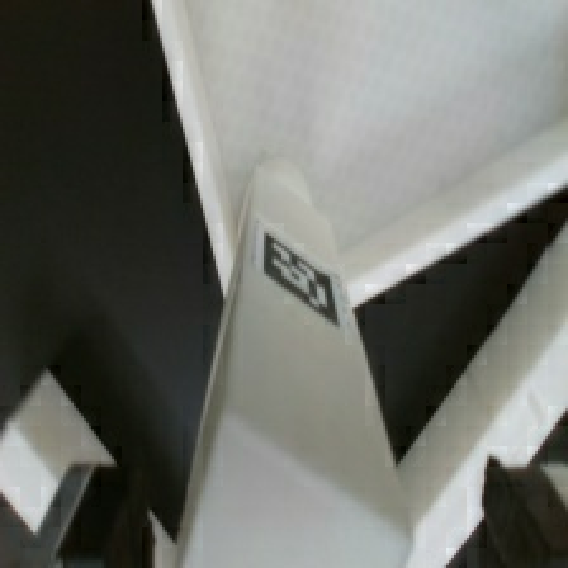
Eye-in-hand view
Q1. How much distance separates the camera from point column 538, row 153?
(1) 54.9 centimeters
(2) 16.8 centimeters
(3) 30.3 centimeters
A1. (2) 16.8 centimeters

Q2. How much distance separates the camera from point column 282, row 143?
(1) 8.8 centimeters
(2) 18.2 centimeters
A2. (2) 18.2 centimeters

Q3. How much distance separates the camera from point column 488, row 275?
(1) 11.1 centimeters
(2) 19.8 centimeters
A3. (2) 19.8 centimeters

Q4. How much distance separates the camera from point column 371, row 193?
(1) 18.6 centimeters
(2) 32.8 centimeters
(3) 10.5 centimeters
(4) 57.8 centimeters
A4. (1) 18.6 centimeters

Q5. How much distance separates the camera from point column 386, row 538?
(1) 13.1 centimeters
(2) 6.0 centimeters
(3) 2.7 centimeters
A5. (2) 6.0 centimeters

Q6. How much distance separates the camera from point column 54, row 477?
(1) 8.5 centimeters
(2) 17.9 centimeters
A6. (2) 17.9 centimeters

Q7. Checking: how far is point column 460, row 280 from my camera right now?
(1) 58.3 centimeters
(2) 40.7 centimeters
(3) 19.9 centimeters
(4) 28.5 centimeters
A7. (3) 19.9 centimeters

